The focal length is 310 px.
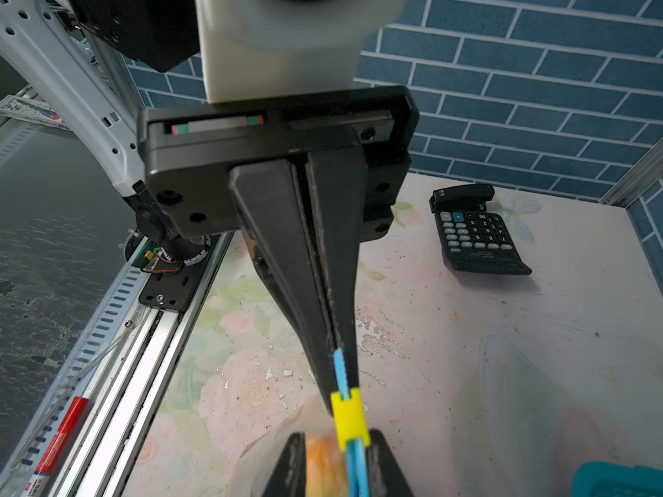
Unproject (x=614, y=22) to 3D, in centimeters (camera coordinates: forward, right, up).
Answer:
(45.1, 39.1, 29.3)

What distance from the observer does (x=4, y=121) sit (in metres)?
0.666

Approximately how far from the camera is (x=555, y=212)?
587 mm

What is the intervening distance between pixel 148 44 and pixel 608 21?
23.41 inches

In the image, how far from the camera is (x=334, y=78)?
0.107 metres

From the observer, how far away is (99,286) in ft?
1.511

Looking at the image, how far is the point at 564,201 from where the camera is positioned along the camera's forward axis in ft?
1.982

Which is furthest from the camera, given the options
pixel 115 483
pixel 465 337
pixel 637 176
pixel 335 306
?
pixel 637 176

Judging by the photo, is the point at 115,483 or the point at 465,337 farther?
the point at 465,337

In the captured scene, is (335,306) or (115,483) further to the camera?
(115,483)

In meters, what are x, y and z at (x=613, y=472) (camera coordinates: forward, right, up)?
(0.262, 0.251, -0.186)

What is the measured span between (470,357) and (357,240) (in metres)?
0.404

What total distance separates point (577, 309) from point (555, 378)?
0.410 feet

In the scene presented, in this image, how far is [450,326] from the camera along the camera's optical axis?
45.0 centimetres

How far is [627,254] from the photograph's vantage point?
1.769ft

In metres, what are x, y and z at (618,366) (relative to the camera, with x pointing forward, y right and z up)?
(0.427, 0.405, -0.156)

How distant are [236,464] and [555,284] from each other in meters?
0.529

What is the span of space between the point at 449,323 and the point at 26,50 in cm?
54.4

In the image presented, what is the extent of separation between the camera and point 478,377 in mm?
410

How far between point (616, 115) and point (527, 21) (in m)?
0.232

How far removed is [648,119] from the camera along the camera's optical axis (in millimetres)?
534

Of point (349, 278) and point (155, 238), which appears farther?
point (155, 238)

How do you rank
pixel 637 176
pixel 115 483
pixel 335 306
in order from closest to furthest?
pixel 335 306 → pixel 115 483 → pixel 637 176
